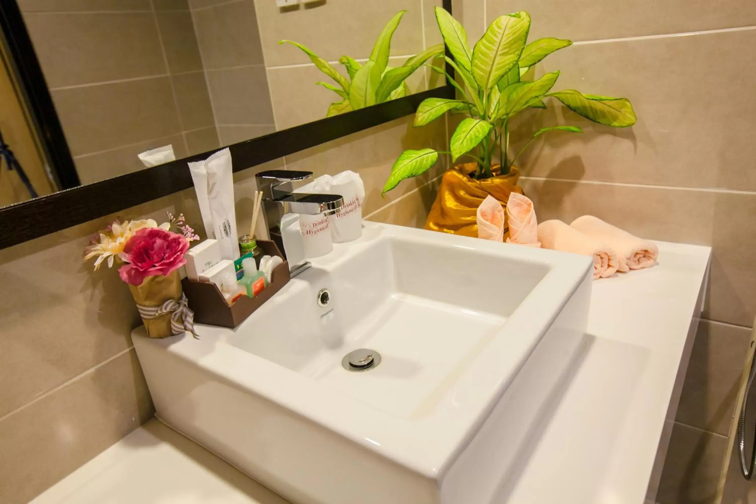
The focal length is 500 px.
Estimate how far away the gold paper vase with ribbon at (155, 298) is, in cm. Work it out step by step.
Endpoints: (155, 275), (155, 338)
Physical size ≈ 8.3 cm
Apparent size = 338 - 275 = 63 px
Distance from the camera = focal length * physical size / apparent size = 500 * 8.3 / 63 = 65.9 cm
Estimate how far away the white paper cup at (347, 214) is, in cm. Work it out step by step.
Endpoints: (346, 182), (346, 242)
Physical size ≈ 11.6 cm
Apparent size = 242 - 182 = 60 px
Distance from the camera = focal length * physical size / apparent size = 500 * 11.6 / 60 = 96.7 cm
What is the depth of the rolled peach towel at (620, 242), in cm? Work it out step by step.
Endpoints: (569, 224), (656, 262)
Physical size ≈ 19.9 cm
Apparent size = sqrt((656 - 569)^2 + (262 - 224)^2) = 95 px
Distance from the camera = focal length * physical size / apparent size = 500 * 19.9 / 95 = 104.7 cm
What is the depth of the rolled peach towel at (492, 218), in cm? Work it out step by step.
Endpoints: (489, 195), (489, 239)
Physical size ≈ 9.7 cm
Apparent size = 239 - 195 = 44 px
Distance from the camera = focal length * physical size / apparent size = 500 * 9.7 / 44 = 110.2 cm
